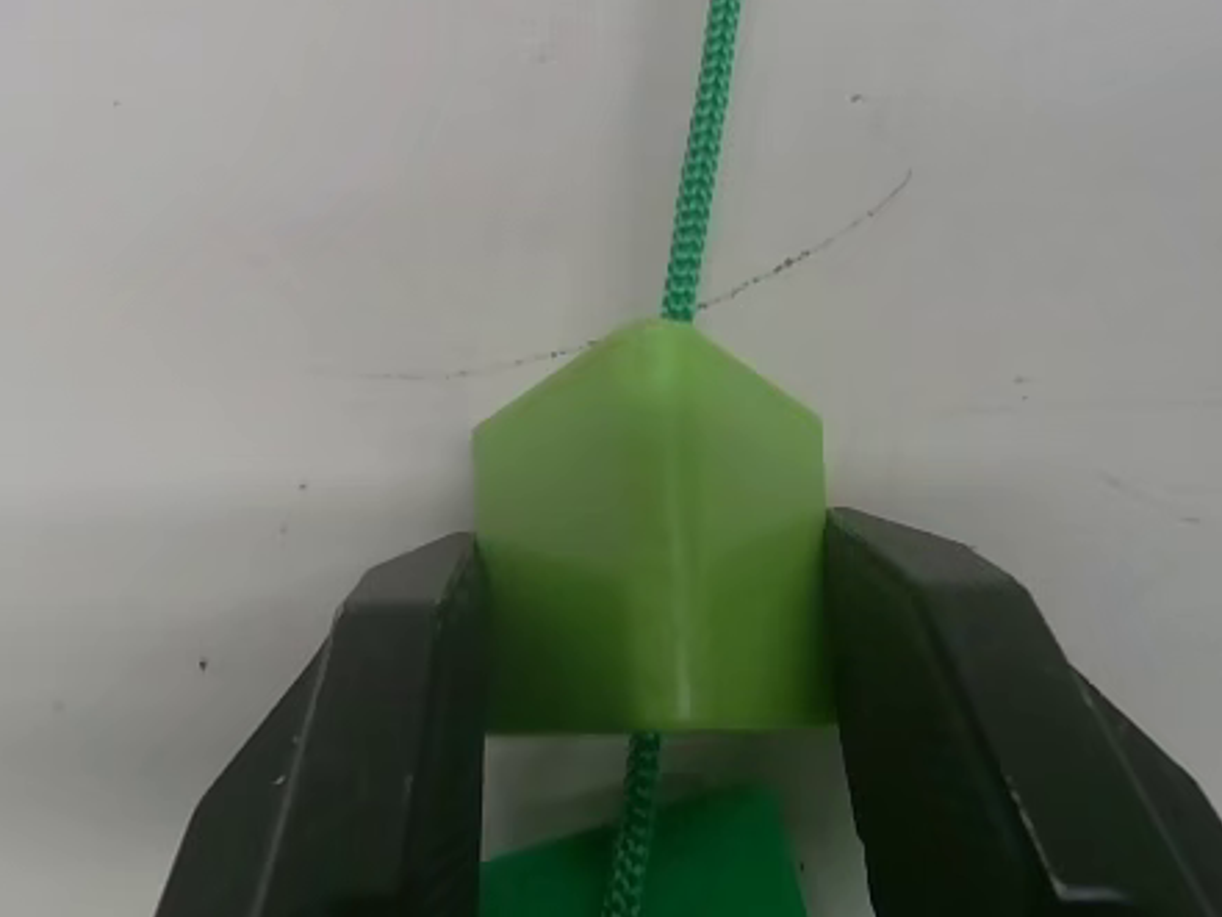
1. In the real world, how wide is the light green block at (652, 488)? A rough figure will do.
I'd say 3 cm.
